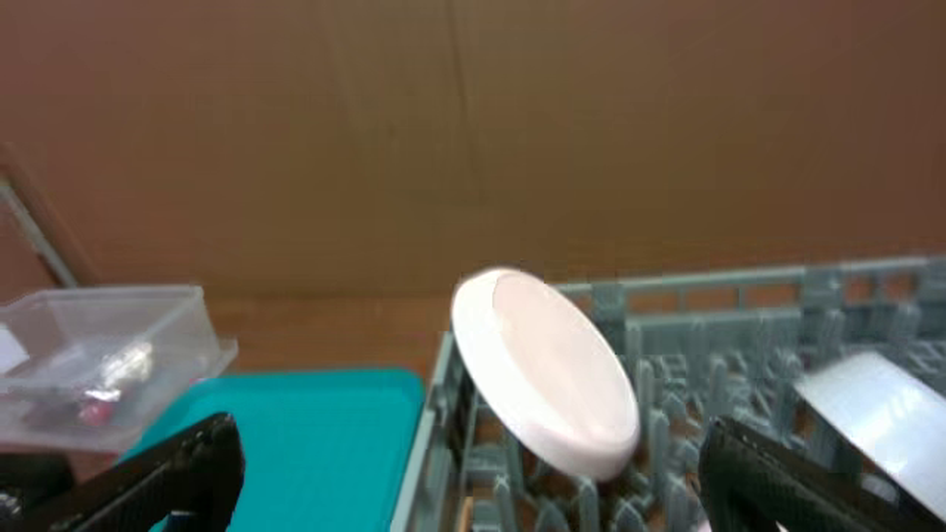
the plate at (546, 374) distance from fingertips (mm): 249
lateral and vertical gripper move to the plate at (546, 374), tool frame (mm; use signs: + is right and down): [52, 137]
